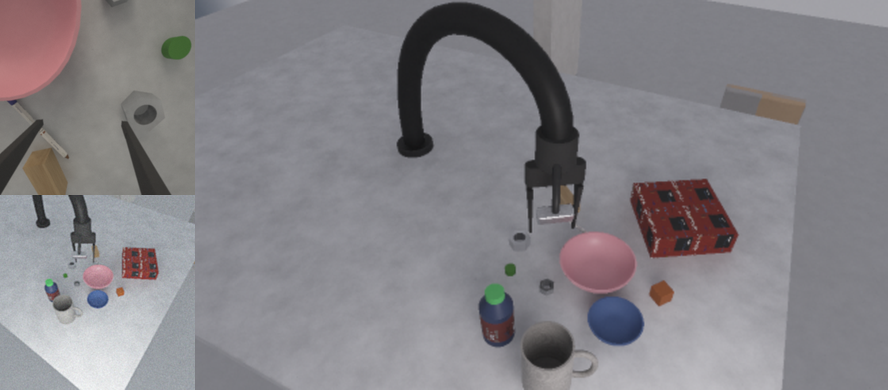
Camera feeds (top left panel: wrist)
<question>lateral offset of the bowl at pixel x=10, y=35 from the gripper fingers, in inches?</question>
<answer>2.7 in left to line up with the bowl at pixel x=10, y=35.</answer>
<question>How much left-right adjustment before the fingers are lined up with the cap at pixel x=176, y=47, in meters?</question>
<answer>About 0.090 m right, I think.</answer>
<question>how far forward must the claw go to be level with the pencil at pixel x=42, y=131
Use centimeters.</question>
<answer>Roughly 1.7 cm.</answer>
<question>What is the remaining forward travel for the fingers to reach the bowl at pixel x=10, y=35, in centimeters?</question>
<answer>The bowl at pixel x=10, y=35 is 2.0 cm ahead.</answer>
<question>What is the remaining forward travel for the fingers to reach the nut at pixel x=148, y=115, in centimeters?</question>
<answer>Looks like 1.7 cm.</answer>
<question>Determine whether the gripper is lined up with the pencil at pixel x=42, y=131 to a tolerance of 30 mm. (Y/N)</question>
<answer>N</answer>
